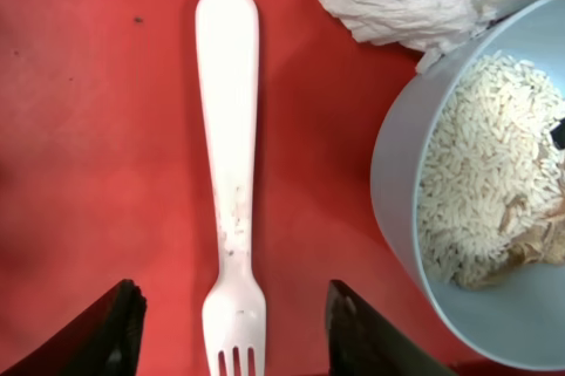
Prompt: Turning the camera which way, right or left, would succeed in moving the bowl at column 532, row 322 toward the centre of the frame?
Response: right

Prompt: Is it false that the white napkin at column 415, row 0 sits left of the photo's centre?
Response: yes

